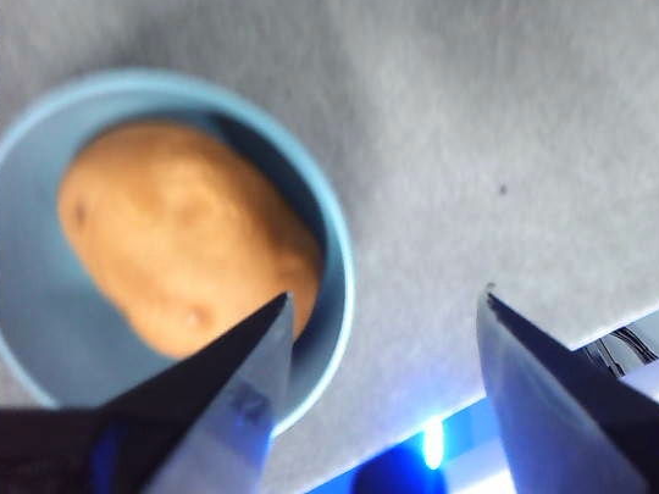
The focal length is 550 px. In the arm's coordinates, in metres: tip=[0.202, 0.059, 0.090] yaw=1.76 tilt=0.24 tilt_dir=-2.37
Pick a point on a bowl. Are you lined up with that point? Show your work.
Bowl: at (33, 262)
Spot straight below the gripper: (420, 224)
Gap right in the image ≈ -0.132 m
Gap up in the image ≈ -0.008 m
Image right, in the arm's axes = (cos(yaw), sin(yaw)) = (cos(1.76), sin(1.76)) = (-0.188, 0.982)
Image up, in the arm's axes = (-sin(yaw), cos(yaw)) = (-0.982, -0.188)
Move = gap right · image right + gap up · image up = -0.132 · (-0.188, 0.982) + (-0.008) · (-0.982, -0.188) = (0.033, -0.128) m
New position = tip + move = (0.202, 0.059) + (0.033, -0.128) = (0.235, -0.069) m
Length of the move = √(0.033² + (-0.128)²) = 0.132 m
Lined up (within 0.02 m)? 0.132 ≥ 0.02, so no
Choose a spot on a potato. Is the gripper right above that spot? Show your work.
Potato: at (181, 231)
Spot straight below the gripper: (420, 224)
Gap right in the image ≈ -0.070 m
Gap up in the image ≈ 0.009 m
Image right, in the arm's axes = (cos(yaw), sin(yaw)) = (cos(1.76), sin(1.76)) = (-0.188, 0.982)
Image up, in the arm's axes = (-sin(yaw), cos(yaw)) = (-0.982, -0.188)
Move = gap right · image right + gap up · image up = -0.070 · (-0.188, 0.982) + 0.009 · (-0.982, -0.188) = (0.004, -0.070) m
New position = tip + move = (0.202, 0.059) + (0.004, -0.070) = (0.206, -0.011) m
Length of the move = √(0.004² + (-0.070)²) = 0.070 m
Lined up (within 0.02 m)? 0.070 ≥ 0.02, so no
